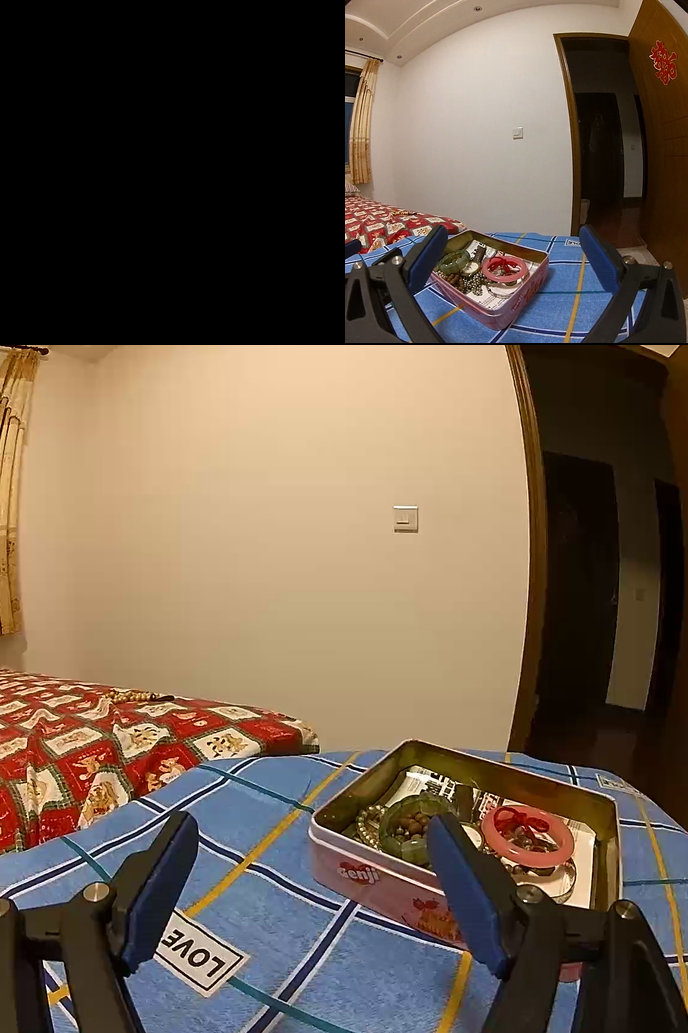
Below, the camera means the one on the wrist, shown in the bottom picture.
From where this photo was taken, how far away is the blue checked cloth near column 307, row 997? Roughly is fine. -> 5in.
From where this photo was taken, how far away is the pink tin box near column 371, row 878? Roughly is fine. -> 8in.
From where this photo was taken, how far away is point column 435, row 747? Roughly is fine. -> 12in.
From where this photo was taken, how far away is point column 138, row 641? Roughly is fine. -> 67in.
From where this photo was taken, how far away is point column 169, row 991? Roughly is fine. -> 5in.
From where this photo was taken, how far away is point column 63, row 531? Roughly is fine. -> 64in.
